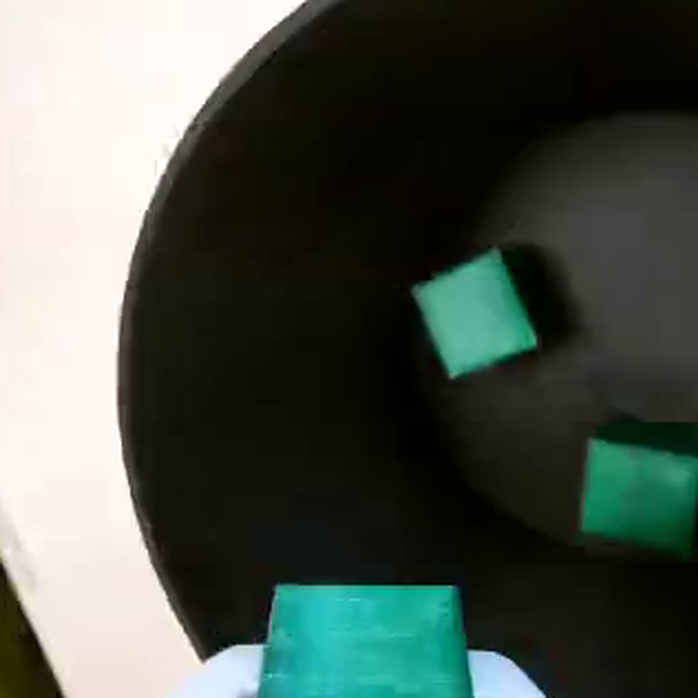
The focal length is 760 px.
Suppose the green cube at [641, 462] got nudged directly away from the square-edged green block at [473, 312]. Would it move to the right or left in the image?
right
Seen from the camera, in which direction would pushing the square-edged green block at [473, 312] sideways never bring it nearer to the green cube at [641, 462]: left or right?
left
